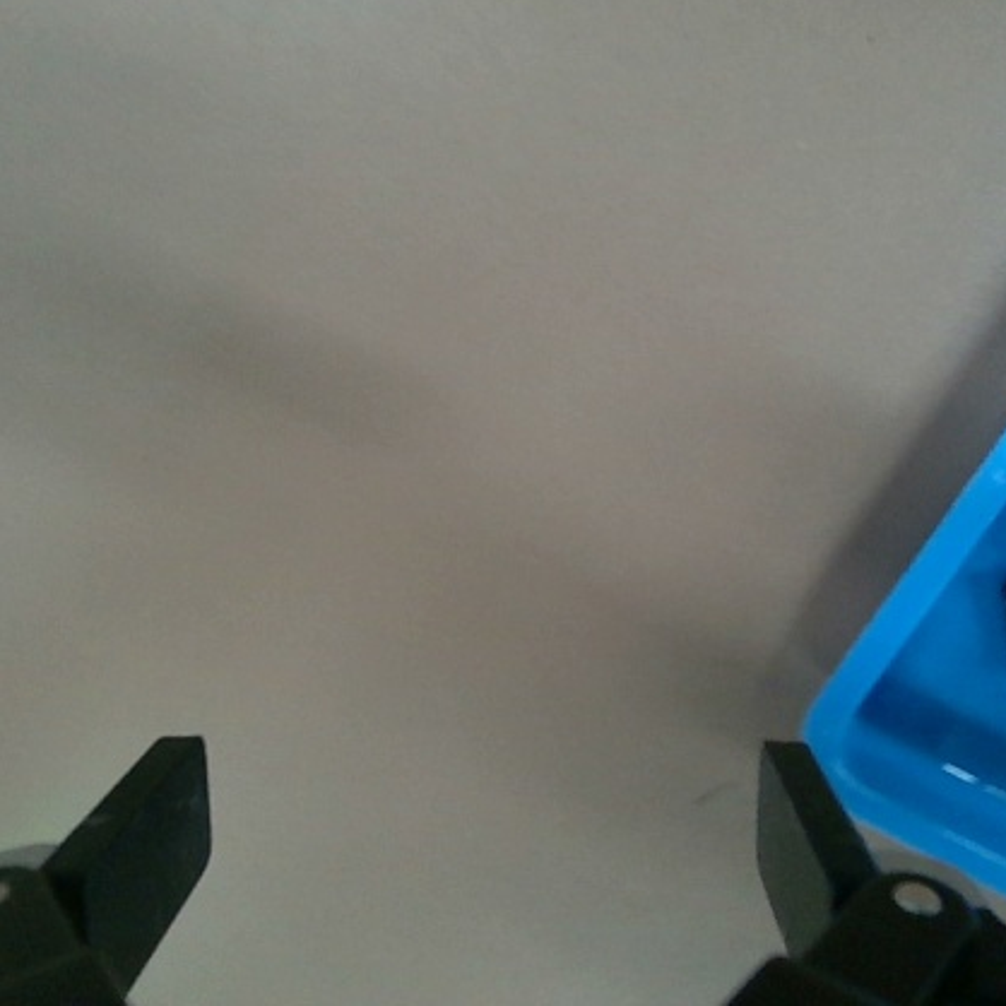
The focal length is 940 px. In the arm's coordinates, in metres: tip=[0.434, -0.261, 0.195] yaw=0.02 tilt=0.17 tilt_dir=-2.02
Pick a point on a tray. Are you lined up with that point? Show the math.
Tray: at (920, 672)
Going straight down, the gripper lands at: (556, 472)
Error right in the image ≈ 0.143 m
Error up in the image ≈ -0.081 m
Image right, in the arm's axes = (cos(yaw), sin(yaw)) = (cos(0.02), sin(0.02)) = (1.000, 0.020)
Image up, in the arm's axes = (-sin(yaw), cos(yaw)) = (-0.020, 1.000)
Move = error right * image right + error up * image up = 0.143 * (1.000, 0.020) + (-0.081) * (-0.020, 1.000) = (0.145, -0.078) m
New position = tip + move = (0.434, -0.261) + (0.145, -0.078) = (0.579, -0.339) m
Distance to move = sqrt(0.145^2 + (-0.078)^2) = 0.165 m
Lined up (within 0.02 m)? 0.165 >= 0.02, so no
